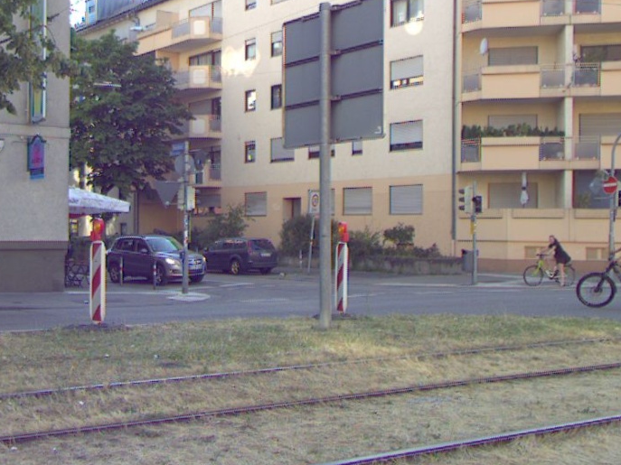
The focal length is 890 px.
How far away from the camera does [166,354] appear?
9.17m

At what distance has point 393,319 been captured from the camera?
1276 centimetres

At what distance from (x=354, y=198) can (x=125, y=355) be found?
35.4 metres

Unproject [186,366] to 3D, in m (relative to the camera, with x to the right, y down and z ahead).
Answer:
(-1.20, 1.24, 8.52)

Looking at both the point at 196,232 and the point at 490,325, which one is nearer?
the point at 490,325

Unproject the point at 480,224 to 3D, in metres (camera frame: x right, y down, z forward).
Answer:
(6.72, -0.32, 38.45)

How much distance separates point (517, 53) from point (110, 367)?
112ft

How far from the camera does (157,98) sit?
49701 mm

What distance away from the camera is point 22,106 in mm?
20735

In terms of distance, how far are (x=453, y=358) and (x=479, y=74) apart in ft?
96.2

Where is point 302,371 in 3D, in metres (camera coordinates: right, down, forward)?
(-0.10, 1.27, 8.59)

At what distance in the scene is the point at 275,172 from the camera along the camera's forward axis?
48085mm

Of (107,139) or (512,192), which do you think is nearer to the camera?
(512,192)

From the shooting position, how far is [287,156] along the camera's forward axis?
4730cm

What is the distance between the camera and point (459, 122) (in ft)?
126

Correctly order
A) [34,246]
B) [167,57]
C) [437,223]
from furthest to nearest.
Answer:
[167,57]
[437,223]
[34,246]

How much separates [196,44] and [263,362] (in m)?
46.7

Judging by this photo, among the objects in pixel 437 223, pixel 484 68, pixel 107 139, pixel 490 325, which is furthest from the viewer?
pixel 107 139

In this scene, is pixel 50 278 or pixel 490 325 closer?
pixel 490 325

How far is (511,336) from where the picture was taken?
11.4 metres

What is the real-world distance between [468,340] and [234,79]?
41.4m

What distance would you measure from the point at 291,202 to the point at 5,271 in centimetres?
2879

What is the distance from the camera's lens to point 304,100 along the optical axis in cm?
1280
